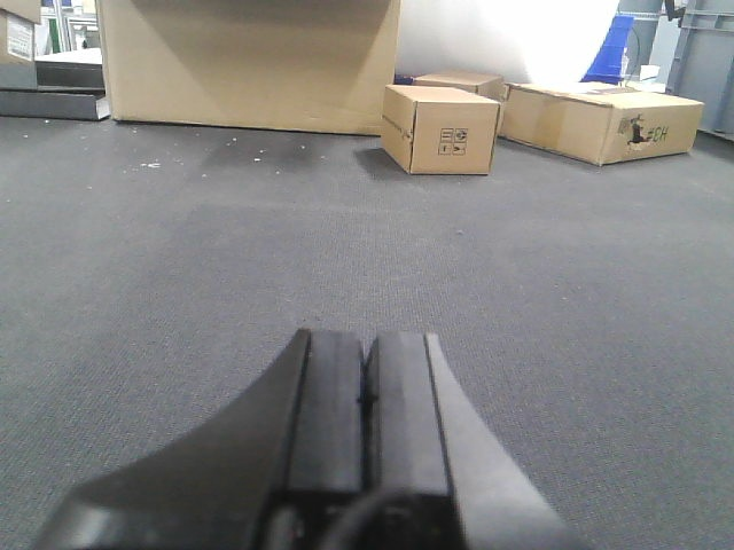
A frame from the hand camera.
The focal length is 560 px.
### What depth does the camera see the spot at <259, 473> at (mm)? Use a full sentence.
The photo places the spot at <259, 473> at a depth of 70 mm.

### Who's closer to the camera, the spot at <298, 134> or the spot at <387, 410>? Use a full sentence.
Depth-wise, of the spot at <298, 134> and the spot at <387, 410>, the nearer is the spot at <387, 410>.

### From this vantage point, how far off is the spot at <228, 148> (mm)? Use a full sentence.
The camera is separated from the spot at <228, 148> by 808 mm.

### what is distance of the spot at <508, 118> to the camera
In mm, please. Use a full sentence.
As far as I can tell, the spot at <508, 118> is 968 mm from the camera.

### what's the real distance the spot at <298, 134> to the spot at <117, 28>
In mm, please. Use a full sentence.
The real-world distance between the spot at <298, 134> and the spot at <117, 28> is approximately 309 mm.

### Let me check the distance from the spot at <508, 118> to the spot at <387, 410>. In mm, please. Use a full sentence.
The estimated distance from the spot at <387, 410> to the spot at <508, 118> is 946 mm.

